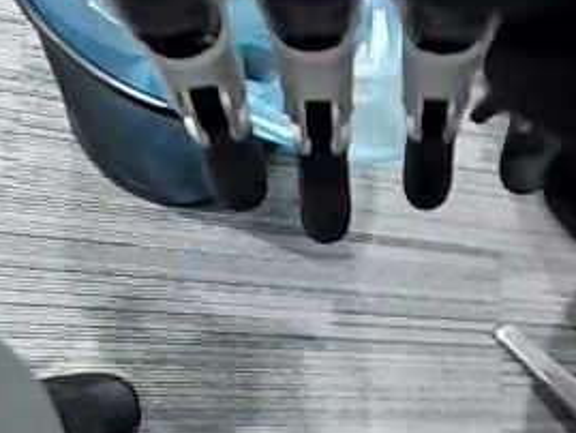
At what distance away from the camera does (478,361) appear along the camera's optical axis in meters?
0.62

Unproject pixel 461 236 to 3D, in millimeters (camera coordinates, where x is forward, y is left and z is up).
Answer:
(657, -181, -20)

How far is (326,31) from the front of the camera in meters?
0.12

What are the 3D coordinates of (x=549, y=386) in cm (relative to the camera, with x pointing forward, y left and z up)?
(61.8, -27.1, -17.3)

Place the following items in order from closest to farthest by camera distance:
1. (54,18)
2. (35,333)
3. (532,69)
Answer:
(532,69)
(54,18)
(35,333)

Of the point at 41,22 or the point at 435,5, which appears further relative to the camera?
the point at 41,22

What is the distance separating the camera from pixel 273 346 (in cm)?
58.0

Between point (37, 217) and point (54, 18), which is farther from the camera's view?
point (37, 217)

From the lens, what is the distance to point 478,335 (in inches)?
24.90

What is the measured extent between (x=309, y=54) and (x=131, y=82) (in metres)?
0.26

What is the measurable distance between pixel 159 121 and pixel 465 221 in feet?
1.17

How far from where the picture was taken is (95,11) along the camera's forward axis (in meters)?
0.34

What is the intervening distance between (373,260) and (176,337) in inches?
7.84

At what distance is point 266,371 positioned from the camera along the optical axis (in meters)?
0.57

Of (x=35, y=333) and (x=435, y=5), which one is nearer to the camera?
(x=435, y=5)

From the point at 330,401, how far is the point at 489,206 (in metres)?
0.27

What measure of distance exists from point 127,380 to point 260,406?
0.369ft

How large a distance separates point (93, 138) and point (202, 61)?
0.43 m

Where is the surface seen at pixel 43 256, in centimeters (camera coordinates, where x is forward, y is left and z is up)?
(55.4, 19.1, -3.5)

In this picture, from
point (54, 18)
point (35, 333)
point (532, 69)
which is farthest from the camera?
point (35, 333)

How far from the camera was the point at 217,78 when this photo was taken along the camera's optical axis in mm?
139

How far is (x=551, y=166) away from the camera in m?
0.06

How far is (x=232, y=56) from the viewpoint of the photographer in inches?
5.43
